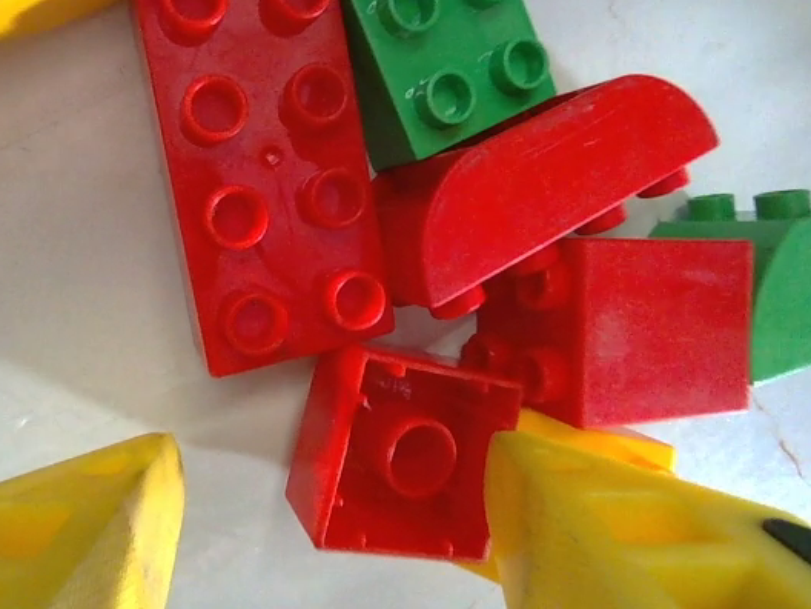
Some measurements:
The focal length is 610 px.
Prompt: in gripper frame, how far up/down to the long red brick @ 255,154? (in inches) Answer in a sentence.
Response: The gripper's vertical error to the long red brick @ 255,154, expressed in its own frame, is 1.7 in up.

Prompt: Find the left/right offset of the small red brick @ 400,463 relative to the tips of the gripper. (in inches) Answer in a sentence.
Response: To be in line with the small red brick @ 400,463, the fingertips should slide 0.4 in right.

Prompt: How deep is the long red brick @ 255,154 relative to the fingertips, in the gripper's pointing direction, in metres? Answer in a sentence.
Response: In the gripper's forward direction, the gap from the tips to the long red brick @ 255,154 measures 0.018 m.

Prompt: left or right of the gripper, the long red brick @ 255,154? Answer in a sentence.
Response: Measured against the claw, the long red brick @ 255,154 lies left.

